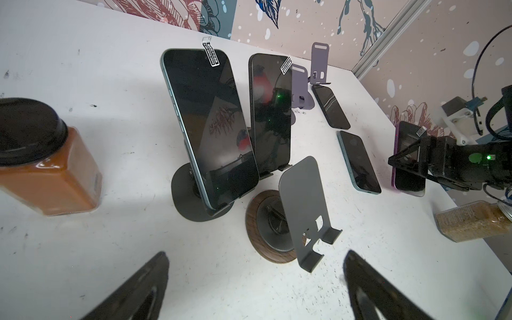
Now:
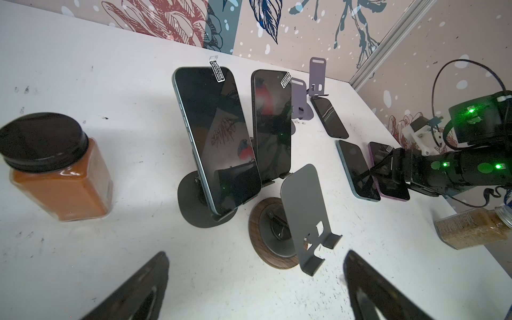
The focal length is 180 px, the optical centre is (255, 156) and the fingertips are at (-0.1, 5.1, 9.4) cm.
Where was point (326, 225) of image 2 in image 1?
[325, 219]
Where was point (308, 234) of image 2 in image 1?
[307, 229]
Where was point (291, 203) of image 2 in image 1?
[290, 196]
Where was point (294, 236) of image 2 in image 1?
[291, 230]
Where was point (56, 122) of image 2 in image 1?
[28, 109]
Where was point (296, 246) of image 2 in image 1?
[294, 240]
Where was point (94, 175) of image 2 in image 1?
[77, 167]
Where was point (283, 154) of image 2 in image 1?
[282, 145]
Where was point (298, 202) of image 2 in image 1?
[298, 196]
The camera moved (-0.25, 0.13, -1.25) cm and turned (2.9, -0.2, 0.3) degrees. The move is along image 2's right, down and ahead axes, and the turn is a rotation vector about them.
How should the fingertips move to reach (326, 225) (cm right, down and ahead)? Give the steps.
In image 1: (325, 219)
Lens distortion: small
Without the rotation = (325, 219) rotated by (-2.9, 0.2, -0.3) degrees = (327, 229)
Shift in y = 229 − 225 = 4 px, too small to triangulate
Depth by eye ≈ 23.1 cm
Right of the camera ≈ 9.1 cm
Down from the camera ≈ 8.3 cm
From the fingertips = (right, down, depth) − fingertips = (9.1, 8.3, 23.1) − (-0.1, 5.1, 9.4) = (9.2, 3.2, 13.7) cm
Would the fingertips close on that exact spot? no
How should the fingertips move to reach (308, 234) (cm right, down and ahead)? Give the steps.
In image 1: (307, 229)
Lens distortion: small
Without the rotation = (307, 229) rotated by (-2.9, 0.2, -0.3) degrees = (309, 240)
Shift in y = 240 − 234 = 6 px, too small to triangulate
Depth by eye ≈ 20.8 cm
Right of the camera ≈ 6.2 cm
Down from the camera ≈ 8.5 cm
From the fingertips = (right, down, depth) − fingertips = (6.2, 8.5, 20.8) − (-0.1, 5.1, 9.4) = (6.3, 3.4, 11.4) cm
Would the fingertips close on that exact spot? no
